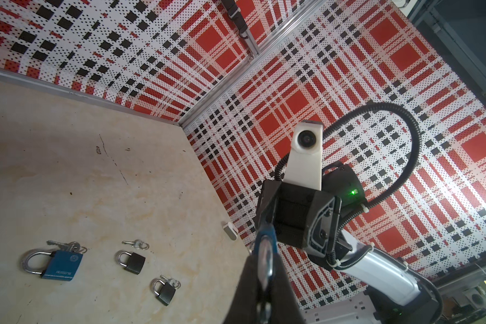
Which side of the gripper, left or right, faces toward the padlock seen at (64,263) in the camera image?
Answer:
Left
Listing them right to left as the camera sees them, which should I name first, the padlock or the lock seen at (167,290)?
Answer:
The lock
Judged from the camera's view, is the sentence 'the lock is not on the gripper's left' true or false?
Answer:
False
